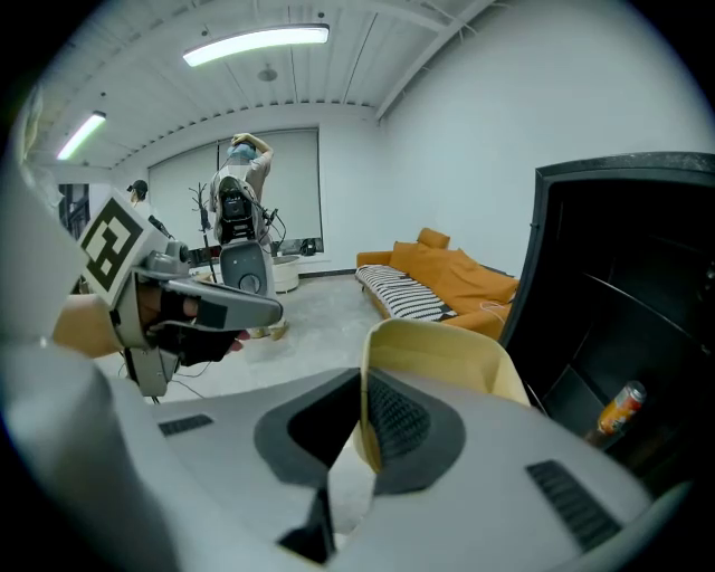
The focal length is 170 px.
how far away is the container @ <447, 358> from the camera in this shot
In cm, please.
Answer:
approx. 14.3 centimetres
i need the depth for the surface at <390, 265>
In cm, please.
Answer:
approx. 207.4 centimetres
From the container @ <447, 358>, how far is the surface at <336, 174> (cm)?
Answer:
approx. 295.5 centimetres
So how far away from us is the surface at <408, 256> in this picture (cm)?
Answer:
approx. 174.5 centimetres
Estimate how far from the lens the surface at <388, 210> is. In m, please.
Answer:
approx. 2.438 metres
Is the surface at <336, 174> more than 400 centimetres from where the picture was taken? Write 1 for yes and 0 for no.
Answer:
0
